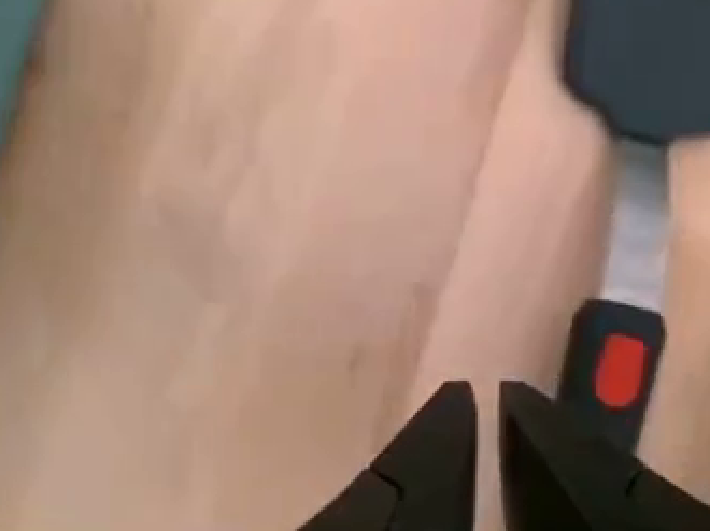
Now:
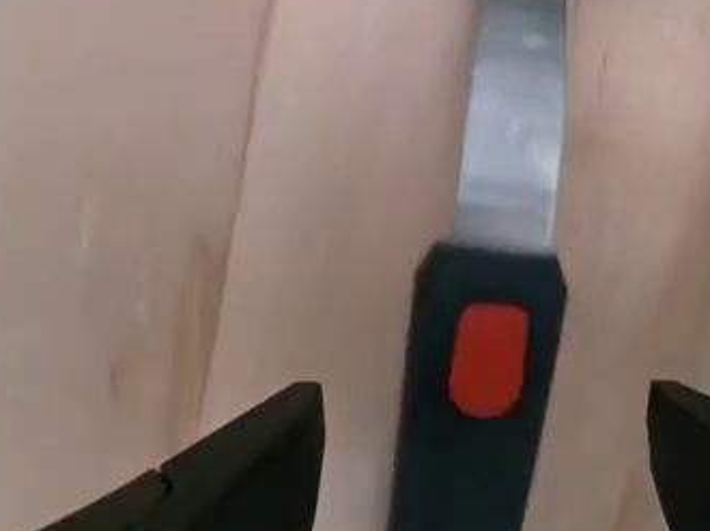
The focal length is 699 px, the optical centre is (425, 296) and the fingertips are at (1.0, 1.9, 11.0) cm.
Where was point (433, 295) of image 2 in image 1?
[586, 328]
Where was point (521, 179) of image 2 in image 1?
[644, 265]
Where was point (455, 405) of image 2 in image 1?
[598, 397]
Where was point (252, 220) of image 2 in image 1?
[459, 276]
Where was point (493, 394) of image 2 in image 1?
[622, 392]
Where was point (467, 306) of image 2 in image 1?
[609, 336]
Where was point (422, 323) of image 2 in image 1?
[577, 345]
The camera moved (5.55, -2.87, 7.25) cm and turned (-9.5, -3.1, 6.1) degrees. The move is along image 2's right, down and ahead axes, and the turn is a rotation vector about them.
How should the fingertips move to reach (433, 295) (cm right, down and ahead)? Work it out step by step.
In image 1: (586, 328)
Lens distortion: small
Without the rotation = (586, 328) rotated by (9.5, 3.1, -6.1) degrees = (624, 192)
Disparity in x = 624 - 433 = 191 px
Pixels from centre = 624 - 425 = 199 px
Depth = (focal length × move right - pixels from centre × move ahead) / disparity = (699 × 5.55 - 199 × 7.25) / 191 = (3879.45 - 1442.75) / 191 = 2436.7 / 191 = 12.8 cm
Right of the camera = (x - centre x) × depth / focal length = (433 - 425) × 12.8 / 699 = 0.1 cm
Down from the camera = (y - centre y) × depth / focal length = (295 - 296) × 12.8 / 699 = 0.0 cm
From the fingertips = (right, down, depth) - fingertips = (0.1, 0.0, 12.8) - (1.0, 1.9, 11.0) = (-0.9, -1.9, 1.8) cm
Between the fingers? no
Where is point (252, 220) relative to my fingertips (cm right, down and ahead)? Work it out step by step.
In image 1: (459, 276)
Lens distortion: small
Without the rotation = (459, 276) rotated by (9.5, 3.1, -6.1) degrees = (489, 153)
Disparity in x = 489 - 252 = 237 px
Pixels from centre = 489 - 425 = 64 px
Depth = (focal length × move right - pixels from centre × move ahead) / disparity = (699 × 5.55 - 64 × 7.25) / 237 = (3879.45 - 464) / 237 = 3415.45 / 237 = 14.4 cm
Right of the camera = (x - centre x) × depth / focal length = (252 - 425) × 14.4 / 699 = -3.6 cm
Down from the camera = (y - centre y) × depth / focal length = (220 - 296) × 14.4 / 699 = -1.6 cm
From the fingertips = (right, down, depth) - fingertips = (-3.6, -1.6, 14.4) - (1.0, 1.9, 11.0) = (-4.6, -3.5, 3.4) cm
Between the fingers? no
